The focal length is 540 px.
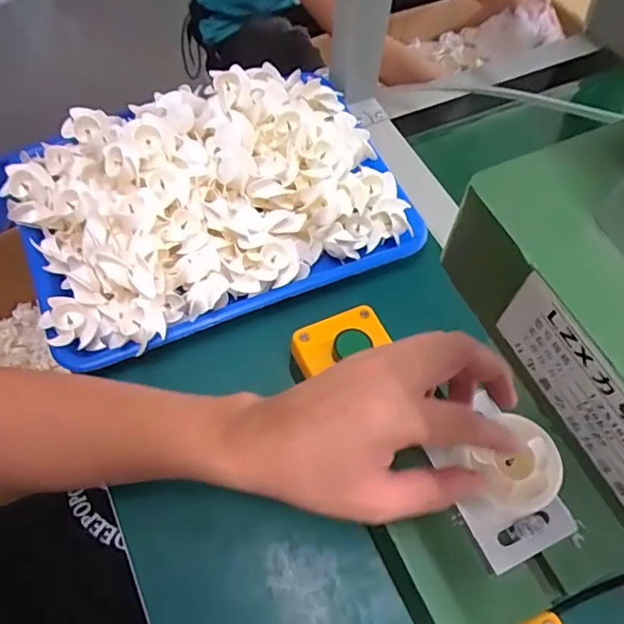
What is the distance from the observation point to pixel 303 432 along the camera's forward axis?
0.269 metres

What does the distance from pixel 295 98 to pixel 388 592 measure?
46.4cm

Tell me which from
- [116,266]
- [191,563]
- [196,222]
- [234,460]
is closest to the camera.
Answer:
[234,460]

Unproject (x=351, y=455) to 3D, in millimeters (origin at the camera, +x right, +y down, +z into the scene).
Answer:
(19, 70, 260)

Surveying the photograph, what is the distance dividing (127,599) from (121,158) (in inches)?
15.97

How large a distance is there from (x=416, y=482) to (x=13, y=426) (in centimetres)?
24.1

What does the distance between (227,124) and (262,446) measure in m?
0.303

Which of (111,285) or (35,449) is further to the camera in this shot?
(111,285)

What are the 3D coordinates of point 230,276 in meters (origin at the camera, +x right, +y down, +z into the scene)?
(-0.066, -0.028, 0.434)

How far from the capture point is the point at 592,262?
0.493 ft

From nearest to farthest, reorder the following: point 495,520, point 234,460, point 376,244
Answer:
point 234,460 < point 495,520 < point 376,244

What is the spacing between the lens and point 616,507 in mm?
144

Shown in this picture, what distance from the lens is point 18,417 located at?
0.323 m

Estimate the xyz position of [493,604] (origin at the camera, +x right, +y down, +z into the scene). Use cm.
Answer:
(10.7, 17.2, 31.5)

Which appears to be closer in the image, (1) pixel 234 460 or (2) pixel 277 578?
(1) pixel 234 460

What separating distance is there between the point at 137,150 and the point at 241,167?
0.278 feet

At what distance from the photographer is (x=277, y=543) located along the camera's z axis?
378 millimetres

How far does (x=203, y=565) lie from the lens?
366 millimetres

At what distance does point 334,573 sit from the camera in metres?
0.373

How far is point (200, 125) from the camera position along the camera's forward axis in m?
0.466

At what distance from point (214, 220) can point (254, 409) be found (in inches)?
7.83

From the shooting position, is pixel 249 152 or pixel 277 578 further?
pixel 249 152

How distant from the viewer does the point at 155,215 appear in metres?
0.423
